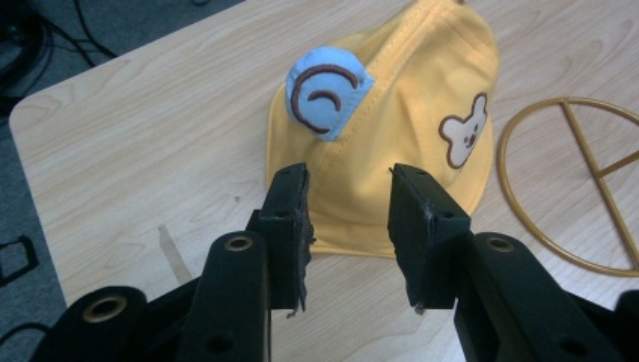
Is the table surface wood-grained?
Yes, the tabletop has a light wood grain.

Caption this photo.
A robot gripper hovers over a cap on a table, next to a round metal frame.

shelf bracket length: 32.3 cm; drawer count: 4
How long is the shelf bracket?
The shelf bracket is 32.3 cm long.

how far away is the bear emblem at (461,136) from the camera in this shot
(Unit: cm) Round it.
20 cm

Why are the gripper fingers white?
They're black, not white.

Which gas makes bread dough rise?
Carbon dioxide, released by yeast, makes bread dough rise.

